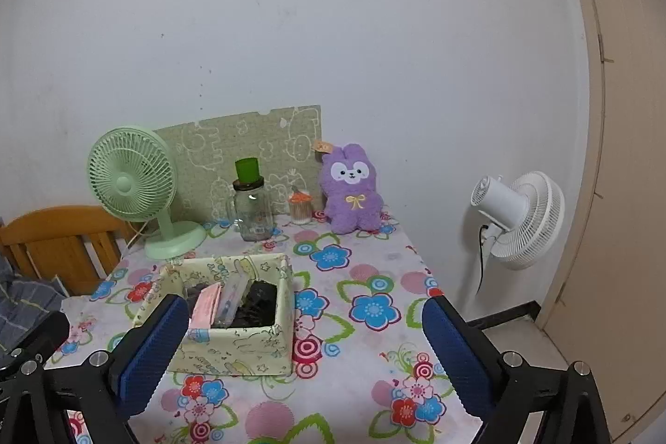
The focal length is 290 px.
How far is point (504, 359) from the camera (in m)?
0.062
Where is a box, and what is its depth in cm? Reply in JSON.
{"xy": [238, 352], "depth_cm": 30.1}
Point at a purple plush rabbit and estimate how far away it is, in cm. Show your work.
Position in the image: (347, 175)
Edges: (325, 193), (375, 184)
Apparent size = sqrt((375 - 325)^2 + (193 - 184)^2) = 51 px
True size ≈ 12.0 cm
Distance = focal length * true size / apparent size = 290 * 12.0 / 51 = 68.2 cm
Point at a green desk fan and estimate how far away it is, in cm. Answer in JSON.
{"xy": [132, 175], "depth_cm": 49.3}
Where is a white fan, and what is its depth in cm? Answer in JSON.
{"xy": [525, 213], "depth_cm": 59.5}
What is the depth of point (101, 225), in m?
0.742
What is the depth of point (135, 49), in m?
0.571
